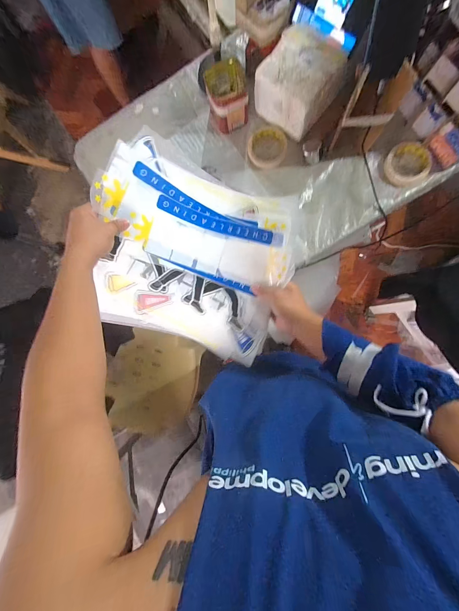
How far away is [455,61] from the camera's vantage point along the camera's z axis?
482 mm

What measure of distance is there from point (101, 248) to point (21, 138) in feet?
5.545

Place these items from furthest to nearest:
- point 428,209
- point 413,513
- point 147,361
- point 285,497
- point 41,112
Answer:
1. point 41,112
2. point 428,209
3. point 147,361
4. point 285,497
5. point 413,513

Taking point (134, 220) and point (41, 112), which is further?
point (41, 112)

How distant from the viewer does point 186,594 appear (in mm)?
150

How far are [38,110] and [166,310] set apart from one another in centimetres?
186.9

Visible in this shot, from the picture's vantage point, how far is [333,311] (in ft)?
4.565

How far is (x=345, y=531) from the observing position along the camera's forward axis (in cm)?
16.9

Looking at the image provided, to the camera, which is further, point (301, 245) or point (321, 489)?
point (301, 245)

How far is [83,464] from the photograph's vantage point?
0.776 ft

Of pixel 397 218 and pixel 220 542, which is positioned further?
pixel 397 218

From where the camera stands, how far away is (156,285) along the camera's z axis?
0.550 m

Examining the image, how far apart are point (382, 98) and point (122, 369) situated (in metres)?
1.073

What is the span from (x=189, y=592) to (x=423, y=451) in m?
0.199

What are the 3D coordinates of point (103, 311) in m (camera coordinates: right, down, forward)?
(-0.250, 0.012, 0.511)

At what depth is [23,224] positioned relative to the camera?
5.279ft

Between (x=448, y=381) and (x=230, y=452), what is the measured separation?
0.898ft

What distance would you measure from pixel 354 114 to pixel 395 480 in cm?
60.8

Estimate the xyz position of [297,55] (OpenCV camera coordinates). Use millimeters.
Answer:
(142, -519, 535)

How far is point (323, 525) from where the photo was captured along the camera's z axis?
17.6 centimetres

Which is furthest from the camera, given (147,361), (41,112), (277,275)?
(41,112)

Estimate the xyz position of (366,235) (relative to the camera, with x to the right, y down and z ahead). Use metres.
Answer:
(0.375, -0.192, 0.705)

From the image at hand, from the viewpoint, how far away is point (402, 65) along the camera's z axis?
1.417 feet
